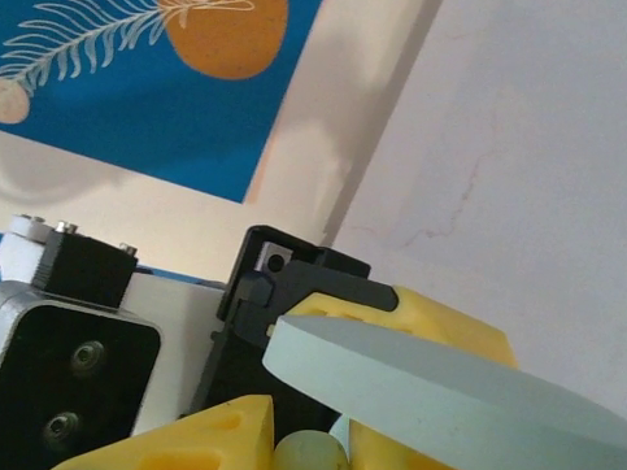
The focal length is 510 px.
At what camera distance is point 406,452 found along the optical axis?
0.070 m

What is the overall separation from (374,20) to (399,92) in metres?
0.102

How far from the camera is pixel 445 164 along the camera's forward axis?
0.560 m

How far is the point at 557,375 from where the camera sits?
38.6 cm

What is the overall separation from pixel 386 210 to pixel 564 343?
289 millimetres

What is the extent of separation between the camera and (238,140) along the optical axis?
2.224ft

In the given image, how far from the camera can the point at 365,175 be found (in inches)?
27.49

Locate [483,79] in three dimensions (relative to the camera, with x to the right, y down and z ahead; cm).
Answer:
(18.0, -16.4, 54.2)

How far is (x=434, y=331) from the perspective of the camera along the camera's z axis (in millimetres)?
110

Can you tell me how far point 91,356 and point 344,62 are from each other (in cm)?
63.3

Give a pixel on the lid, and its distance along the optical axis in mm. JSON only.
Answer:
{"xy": [464, 413], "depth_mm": 63}

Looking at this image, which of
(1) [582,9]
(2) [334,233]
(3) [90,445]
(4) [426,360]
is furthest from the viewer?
(2) [334,233]

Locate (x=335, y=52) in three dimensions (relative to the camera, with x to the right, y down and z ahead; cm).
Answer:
(3.0, -24.4, 68.2)

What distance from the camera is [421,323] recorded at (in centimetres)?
11.2

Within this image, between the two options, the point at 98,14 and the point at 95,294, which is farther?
the point at 98,14

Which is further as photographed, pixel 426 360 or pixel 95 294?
pixel 95 294

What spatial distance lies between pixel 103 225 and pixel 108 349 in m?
0.574

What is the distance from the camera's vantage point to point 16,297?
11.6 centimetres
